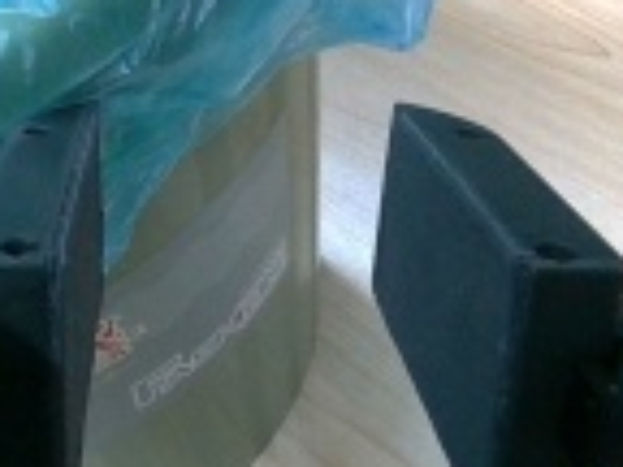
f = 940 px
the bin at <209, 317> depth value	20.1 cm
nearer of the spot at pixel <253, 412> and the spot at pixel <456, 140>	the spot at pixel <456, 140>
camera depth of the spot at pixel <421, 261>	10.0 cm
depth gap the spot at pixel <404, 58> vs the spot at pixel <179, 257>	17.4 cm
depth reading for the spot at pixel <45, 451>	7.5 cm
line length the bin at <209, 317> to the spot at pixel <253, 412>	5.5 cm
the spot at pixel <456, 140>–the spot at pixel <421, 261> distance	1.3 cm
